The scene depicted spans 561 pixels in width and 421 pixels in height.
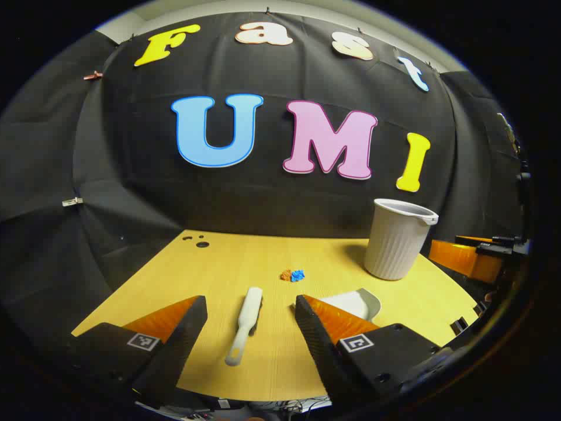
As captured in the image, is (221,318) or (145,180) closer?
(221,318)

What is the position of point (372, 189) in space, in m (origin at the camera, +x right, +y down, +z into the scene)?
(0.383, -0.096, 0.703)

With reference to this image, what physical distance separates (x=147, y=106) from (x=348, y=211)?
3.215 ft

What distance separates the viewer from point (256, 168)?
68.0 centimetres

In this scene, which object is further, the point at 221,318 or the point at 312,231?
the point at 312,231

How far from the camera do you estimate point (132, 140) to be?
56.0 cm

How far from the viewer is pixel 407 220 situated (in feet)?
1.397

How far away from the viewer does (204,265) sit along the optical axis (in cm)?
52.9

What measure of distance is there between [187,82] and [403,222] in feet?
3.006

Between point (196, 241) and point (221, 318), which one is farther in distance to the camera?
point (196, 241)

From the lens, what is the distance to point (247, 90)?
559 mm

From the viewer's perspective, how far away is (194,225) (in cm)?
75.6

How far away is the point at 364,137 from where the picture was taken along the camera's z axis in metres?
0.634

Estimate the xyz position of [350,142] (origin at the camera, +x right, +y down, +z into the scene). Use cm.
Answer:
(27.7, -29.2, 64.3)

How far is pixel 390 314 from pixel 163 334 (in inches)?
18.78

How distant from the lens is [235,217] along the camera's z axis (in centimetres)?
75.0

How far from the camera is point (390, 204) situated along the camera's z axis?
605mm

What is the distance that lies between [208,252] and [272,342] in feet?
1.402

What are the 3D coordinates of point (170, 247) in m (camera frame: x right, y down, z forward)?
(-0.412, 0.161, 0.605)

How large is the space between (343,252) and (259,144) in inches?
22.25

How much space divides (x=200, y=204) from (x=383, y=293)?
753 mm
